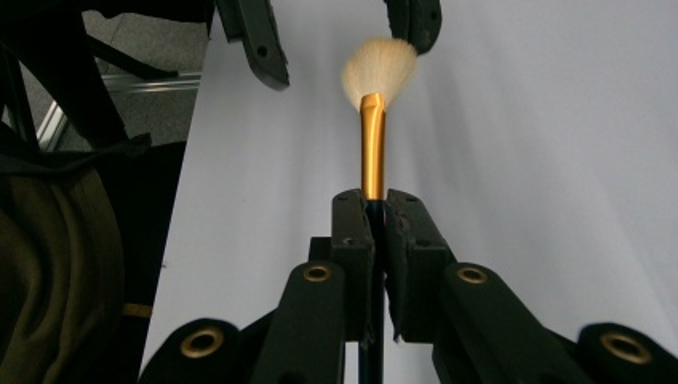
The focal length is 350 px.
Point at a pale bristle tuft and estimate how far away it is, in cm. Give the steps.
Pixel: (382, 63)
Edge pixels: (356, 53), (399, 90)
Apparent size = √((399 - 356)² + (90 - 53)²) = 57 px
True size ≈ 1.5 cm
Distance = focal length × true size / apparent size = 350 × 1.5 / 57 = 9.2 cm
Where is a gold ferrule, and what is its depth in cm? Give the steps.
Pixel: (373, 114)
Edge pixels: (372, 93), (372, 199)
Apparent size = 199 - 93 = 106 px
True size ≈ 2.8 cm
Distance = focal length × true size / apparent size = 350 × 2.8 / 106 = 9.2 cm
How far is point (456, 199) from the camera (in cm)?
20.8
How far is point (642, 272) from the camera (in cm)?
18.0
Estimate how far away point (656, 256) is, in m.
0.184
